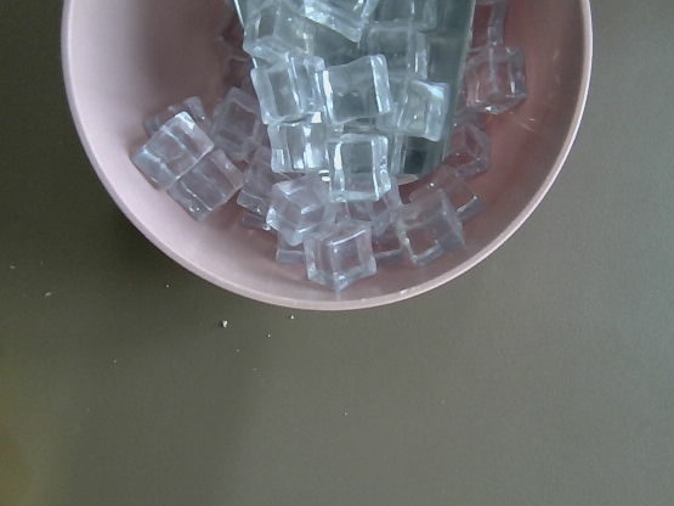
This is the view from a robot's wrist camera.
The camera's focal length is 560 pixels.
Operator: Using depth, how far is the point at (x=141, y=489) from the pink bowl at (x=100, y=66)?
Robot: 8.9 inches
Operator: The point at (x=533, y=436) is how far from the point at (x=500, y=71)?
Robot: 7.8 inches
Operator: Can you see whether the pink bowl at (x=100, y=66) or the point at (x=213, y=410) is farther from the camera?
Robot: the point at (x=213, y=410)
Operator: How far away does the point at (x=533, y=436) sit from the point where this was shot?
Robot: 12.3 inches
Operator: Guess how far the point at (x=500, y=71) is from the lens.
Robot: 10.0 inches
Operator: Is it more than 20 inches from the camera to the point at (x=207, y=110)? Answer yes or no.
Robot: no
Operator: Check whether the point at (x=141, y=489) lies at a greater depth than the point at (x=327, y=209). Answer yes or no.
Robot: yes
